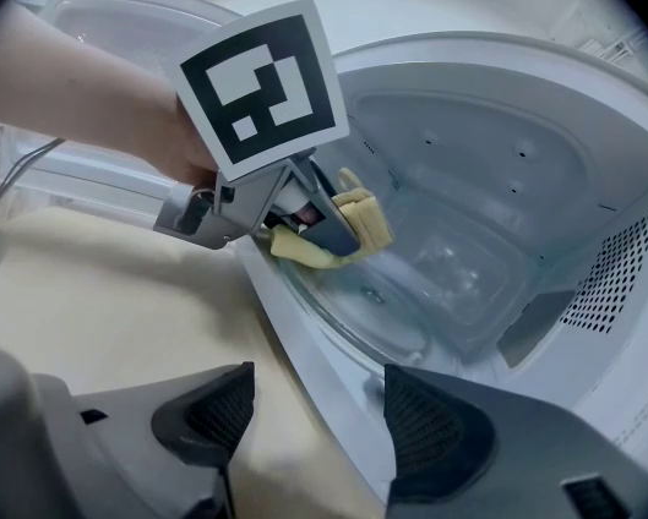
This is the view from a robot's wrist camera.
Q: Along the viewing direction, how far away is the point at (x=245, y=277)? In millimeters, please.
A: The camera is 200 millimeters from the point at (x=245, y=277).
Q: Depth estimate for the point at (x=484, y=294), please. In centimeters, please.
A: Looks like 23.2 centimeters.
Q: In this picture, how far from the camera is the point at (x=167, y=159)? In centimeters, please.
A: Its depth is about 8.5 centimeters.
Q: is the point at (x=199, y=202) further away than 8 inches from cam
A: No.
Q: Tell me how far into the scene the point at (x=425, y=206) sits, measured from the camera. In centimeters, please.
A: I'd estimate 31.6 centimeters.
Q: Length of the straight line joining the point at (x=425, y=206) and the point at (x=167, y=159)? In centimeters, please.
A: Around 36.6 centimeters, point to point.
